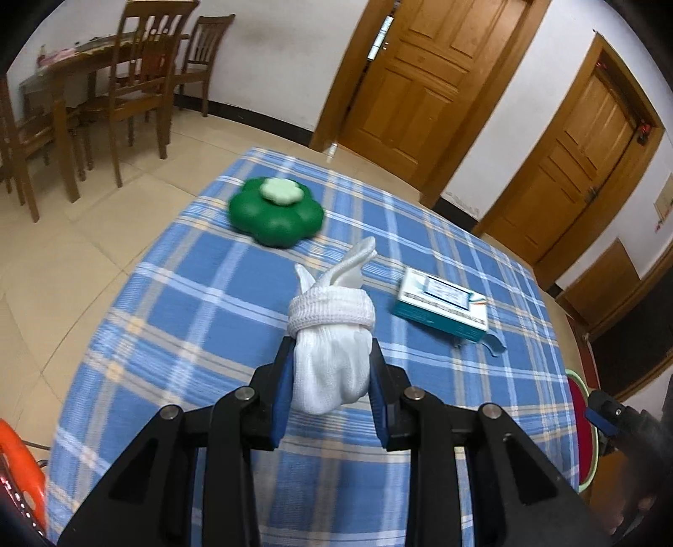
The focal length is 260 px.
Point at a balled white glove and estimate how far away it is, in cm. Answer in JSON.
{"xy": [330, 358], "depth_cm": 9.8}
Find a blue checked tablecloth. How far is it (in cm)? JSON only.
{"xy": [168, 316], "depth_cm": 15.5}
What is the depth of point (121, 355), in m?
0.12
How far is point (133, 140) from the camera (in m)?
1.12
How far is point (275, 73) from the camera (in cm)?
136.5
